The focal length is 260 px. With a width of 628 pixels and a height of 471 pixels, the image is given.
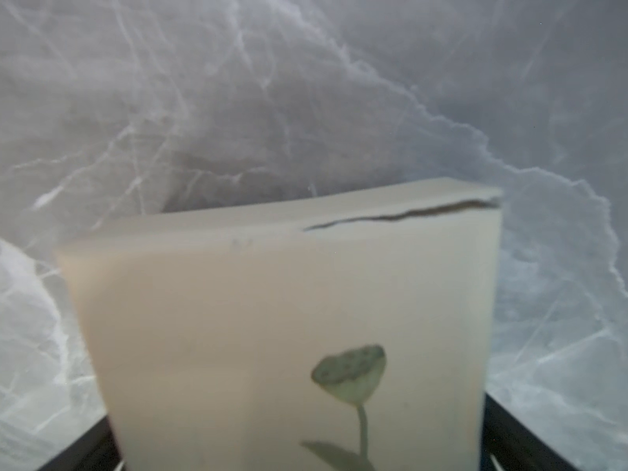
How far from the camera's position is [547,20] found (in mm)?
76

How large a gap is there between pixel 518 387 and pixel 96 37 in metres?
0.186

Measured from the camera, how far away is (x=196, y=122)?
77mm

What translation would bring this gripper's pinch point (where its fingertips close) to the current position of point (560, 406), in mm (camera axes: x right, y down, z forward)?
(107, 20, 21)

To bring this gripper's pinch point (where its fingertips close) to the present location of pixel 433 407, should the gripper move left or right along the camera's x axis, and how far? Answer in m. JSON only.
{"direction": "right", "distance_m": 0.030}

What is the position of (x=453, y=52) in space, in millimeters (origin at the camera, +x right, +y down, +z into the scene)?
(41, -50, 77)

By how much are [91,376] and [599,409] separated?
209 millimetres

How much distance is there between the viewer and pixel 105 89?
2.87 inches

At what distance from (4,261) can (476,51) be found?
161 millimetres

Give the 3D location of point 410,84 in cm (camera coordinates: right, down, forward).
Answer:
(2.9, -4.2, 7.8)

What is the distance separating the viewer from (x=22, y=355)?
94mm

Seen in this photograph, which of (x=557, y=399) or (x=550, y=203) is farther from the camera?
(x=557, y=399)

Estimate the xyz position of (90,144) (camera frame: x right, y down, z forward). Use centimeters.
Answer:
(-6.7, -2.5, 7.6)

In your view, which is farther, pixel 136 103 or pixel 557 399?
pixel 557 399

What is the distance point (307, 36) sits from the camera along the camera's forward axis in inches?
2.88

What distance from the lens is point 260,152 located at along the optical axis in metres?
0.080

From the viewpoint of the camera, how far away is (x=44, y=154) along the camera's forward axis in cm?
7.6

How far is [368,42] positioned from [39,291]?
0.130m

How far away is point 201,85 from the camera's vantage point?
74 mm

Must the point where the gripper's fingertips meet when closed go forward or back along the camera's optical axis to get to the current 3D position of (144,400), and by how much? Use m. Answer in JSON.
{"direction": "back", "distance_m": 0.039}

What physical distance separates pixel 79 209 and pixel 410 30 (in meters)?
0.112

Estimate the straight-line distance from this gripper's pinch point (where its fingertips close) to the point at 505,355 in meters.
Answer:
0.079

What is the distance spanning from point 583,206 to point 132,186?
15.0 centimetres

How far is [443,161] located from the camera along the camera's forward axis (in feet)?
0.280
